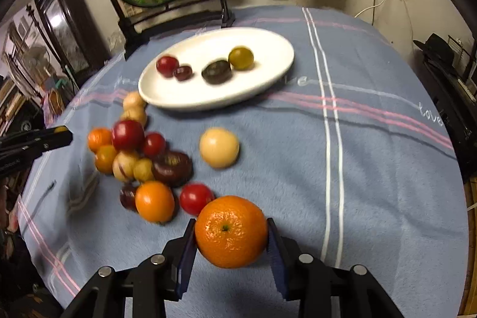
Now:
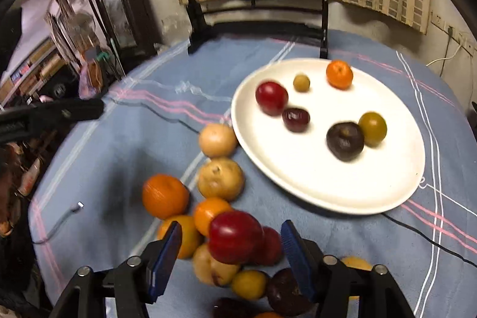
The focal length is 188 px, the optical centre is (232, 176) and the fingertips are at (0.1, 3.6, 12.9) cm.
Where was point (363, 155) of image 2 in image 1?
[234, 78]
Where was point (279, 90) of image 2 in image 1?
[171, 60]
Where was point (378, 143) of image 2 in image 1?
[247, 66]
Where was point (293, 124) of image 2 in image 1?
[179, 76]
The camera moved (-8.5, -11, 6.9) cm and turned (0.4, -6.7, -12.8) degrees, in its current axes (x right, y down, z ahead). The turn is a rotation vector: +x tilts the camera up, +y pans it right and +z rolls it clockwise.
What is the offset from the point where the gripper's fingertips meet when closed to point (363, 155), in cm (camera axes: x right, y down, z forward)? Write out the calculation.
Same point in image 1: (234, 78)
Lens distortion: too large to triangulate
Estimated depth ≈ 17.5 cm
Right of the camera ≈ 14.8 cm
Down from the camera ≈ -2.4 cm
From the fingertips = (right, down, depth) − fingertips = (14.8, -2.4, 17.5) − (0.1, 3.6, 12.9) = (14.7, -6.0, 4.6) cm
Would the fingertips close on that exact spot? no
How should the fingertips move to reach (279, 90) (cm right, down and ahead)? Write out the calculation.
Same point in image 1: (171, 60)
Lens distortion: too large to triangulate
Estimated depth ≈ 19.9 cm
Right of the camera ≈ 5.4 cm
Down from the camera ≈ -10.1 cm
From the fingertips = (right, down, depth) − fingertips = (5.4, -10.1, 19.9) − (0.1, 3.6, 12.9) = (5.3, -13.7, 7.0) cm
Would the fingertips close on that exact spot? no
